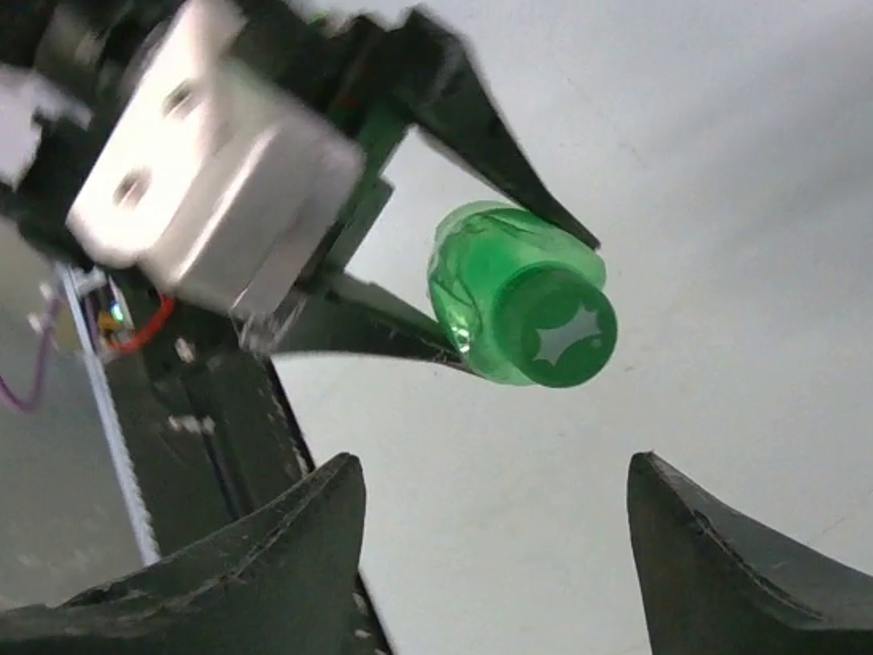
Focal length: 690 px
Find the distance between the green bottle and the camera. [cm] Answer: 18 cm.
